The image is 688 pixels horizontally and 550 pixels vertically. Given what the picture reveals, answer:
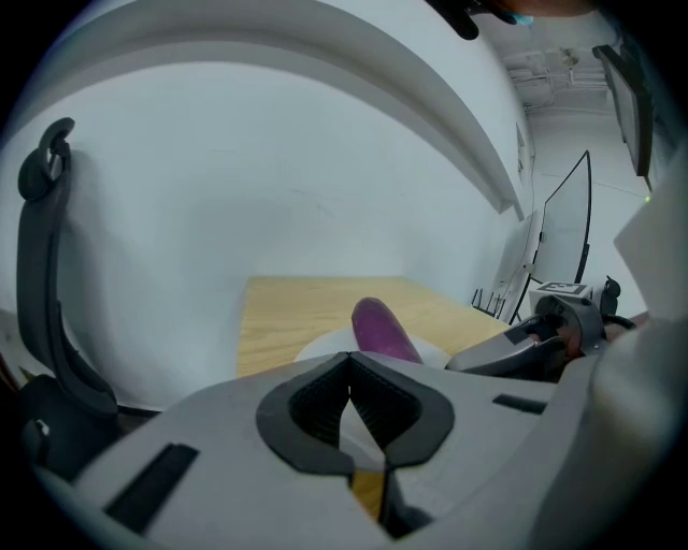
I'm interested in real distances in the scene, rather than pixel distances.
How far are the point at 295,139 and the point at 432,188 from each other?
1.986 ft

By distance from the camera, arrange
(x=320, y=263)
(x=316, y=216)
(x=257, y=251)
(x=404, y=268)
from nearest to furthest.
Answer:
(x=257, y=251), (x=316, y=216), (x=320, y=263), (x=404, y=268)

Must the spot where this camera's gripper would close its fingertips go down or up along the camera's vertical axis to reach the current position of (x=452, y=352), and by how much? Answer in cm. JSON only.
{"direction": "down", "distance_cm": 7.5}

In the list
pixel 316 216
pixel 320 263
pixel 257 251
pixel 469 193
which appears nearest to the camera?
pixel 257 251

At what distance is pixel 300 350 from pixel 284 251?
31.6 centimetres

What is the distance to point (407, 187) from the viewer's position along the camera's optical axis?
1.875ft

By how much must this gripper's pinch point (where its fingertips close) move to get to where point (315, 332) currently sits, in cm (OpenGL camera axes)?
(-5.3, -3.5, -12.8)

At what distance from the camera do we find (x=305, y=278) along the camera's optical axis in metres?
0.466

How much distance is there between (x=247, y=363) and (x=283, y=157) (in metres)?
0.459

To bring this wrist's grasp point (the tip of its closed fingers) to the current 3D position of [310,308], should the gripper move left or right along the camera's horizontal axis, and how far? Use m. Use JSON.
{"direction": "left", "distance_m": 0.075}

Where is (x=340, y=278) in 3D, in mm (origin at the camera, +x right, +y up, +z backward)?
(-16, -13, -520)

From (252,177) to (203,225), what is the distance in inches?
6.69

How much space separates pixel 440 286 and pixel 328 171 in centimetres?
88.7

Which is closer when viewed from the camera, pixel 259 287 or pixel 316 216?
pixel 259 287

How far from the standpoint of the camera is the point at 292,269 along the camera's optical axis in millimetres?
467

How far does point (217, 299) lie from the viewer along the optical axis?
0.384 metres

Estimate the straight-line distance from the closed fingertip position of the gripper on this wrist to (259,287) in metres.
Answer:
0.327

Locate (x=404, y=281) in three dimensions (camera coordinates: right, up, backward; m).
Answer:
(0.235, -0.029, -0.620)

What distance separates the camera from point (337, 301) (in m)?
0.357

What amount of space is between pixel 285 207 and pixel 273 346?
0.354 metres

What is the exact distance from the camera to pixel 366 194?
502 millimetres

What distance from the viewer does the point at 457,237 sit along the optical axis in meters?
0.859

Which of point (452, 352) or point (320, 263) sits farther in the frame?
point (320, 263)

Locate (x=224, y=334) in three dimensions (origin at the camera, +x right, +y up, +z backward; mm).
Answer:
(-373, -185, -416)

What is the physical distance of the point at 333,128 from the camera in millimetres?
383

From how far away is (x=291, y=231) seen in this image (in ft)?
1.418
